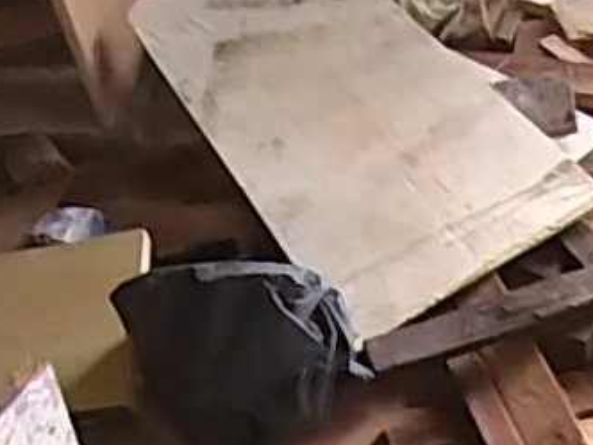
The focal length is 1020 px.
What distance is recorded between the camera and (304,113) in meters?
1.05

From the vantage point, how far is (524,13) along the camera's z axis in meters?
1.26

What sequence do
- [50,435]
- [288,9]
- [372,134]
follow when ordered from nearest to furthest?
[50,435] → [372,134] → [288,9]

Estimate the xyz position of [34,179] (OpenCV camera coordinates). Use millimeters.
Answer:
(-288, -47, 1178)

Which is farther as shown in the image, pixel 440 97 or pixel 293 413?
pixel 440 97

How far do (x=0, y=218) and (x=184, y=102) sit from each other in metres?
0.25

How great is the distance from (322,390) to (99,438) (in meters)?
0.20

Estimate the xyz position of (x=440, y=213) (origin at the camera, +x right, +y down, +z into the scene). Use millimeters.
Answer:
(132, -8, 929)

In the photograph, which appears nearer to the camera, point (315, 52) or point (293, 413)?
point (293, 413)

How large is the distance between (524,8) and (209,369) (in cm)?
67.1

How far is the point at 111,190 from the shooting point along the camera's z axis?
3.704 ft

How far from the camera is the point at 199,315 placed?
85.4 centimetres

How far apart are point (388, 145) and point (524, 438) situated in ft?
1.11

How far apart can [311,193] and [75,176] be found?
30.7 cm

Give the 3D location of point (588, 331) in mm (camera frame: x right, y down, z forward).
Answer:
(244, 91, 833)

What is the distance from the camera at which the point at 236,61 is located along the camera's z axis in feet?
3.66

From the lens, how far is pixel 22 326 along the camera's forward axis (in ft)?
3.14

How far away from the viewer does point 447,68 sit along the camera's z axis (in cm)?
104.2

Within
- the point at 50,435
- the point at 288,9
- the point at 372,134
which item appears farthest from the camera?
the point at 288,9

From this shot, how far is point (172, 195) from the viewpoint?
108.6 cm

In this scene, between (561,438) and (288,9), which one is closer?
(561,438)

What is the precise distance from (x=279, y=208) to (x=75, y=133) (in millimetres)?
374

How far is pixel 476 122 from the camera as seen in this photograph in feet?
3.28
